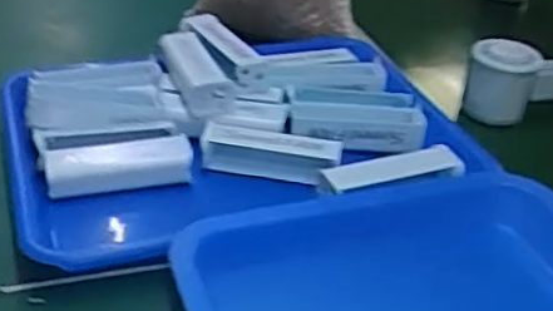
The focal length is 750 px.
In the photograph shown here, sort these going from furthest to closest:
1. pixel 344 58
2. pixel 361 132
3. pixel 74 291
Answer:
pixel 344 58
pixel 361 132
pixel 74 291

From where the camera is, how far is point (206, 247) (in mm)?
463

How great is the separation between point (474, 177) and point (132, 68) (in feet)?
0.958

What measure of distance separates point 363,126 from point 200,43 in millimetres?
160

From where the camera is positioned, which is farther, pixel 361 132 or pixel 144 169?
pixel 361 132

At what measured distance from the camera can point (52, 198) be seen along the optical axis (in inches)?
20.39

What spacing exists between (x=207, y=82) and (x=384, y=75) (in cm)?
16.3

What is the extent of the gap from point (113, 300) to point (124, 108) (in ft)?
0.578

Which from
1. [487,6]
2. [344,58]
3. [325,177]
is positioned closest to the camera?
[325,177]

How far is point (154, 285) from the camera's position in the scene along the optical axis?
0.466 m

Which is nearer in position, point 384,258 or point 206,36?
point 384,258

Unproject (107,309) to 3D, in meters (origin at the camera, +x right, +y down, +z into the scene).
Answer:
(-0.102, 0.093, 0.450)

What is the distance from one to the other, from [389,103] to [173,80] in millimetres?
178

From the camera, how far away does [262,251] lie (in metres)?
0.474

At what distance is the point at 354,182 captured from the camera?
1.746 ft

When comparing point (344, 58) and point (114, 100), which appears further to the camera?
point (344, 58)

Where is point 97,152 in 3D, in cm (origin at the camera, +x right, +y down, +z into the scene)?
(-12.9, -0.2, 53.8)

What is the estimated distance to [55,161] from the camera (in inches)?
20.59

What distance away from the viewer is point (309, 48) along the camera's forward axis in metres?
0.702

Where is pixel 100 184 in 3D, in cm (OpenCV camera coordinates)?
(-12.5, 2.1, 53.2)

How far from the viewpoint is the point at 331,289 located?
482 millimetres

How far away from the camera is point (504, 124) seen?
70.0cm

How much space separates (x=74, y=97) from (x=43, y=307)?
18.8 centimetres
